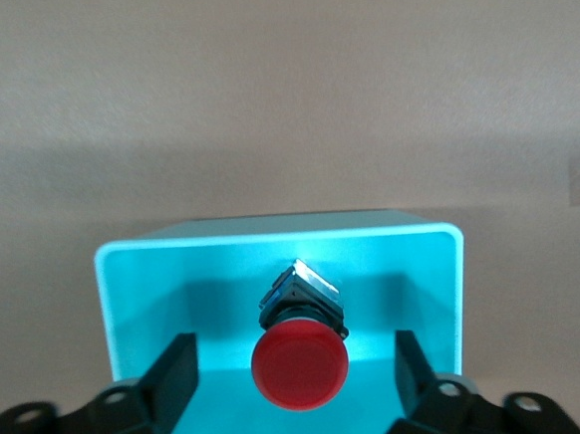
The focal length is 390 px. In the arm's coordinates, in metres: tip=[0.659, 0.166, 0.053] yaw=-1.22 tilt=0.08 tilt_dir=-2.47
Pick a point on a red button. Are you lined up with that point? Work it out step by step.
Red button: at (299, 364)
Where the gripper would land: (297, 345)
Gap right in the image ≈ 0.001 m
Gap up in the image ≈ 0.003 m
Image right, in the arm's axes = (cos(yaw), sin(yaw)) = (cos(-1.22), sin(-1.22)) = (0.344, -0.939)
Image up, in the arm's axes = (-sin(yaw), cos(yaw)) = (0.939, 0.344)
Move = gap right * image right + gap up * image up = 0.001 * (0.344, -0.939) + 0.003 * (0.939, 0.344) = (0.003, 0.000) m
New position = tip + move = (0.659, 0.166) + (0.003, 0.000) = (0.662, 0.166) m
Distance to move = sqrt(0.003^2 + 0.000^2) = 0.003 m
Lined up (within 0.02 m)? 0.003 < 0.02, so yes
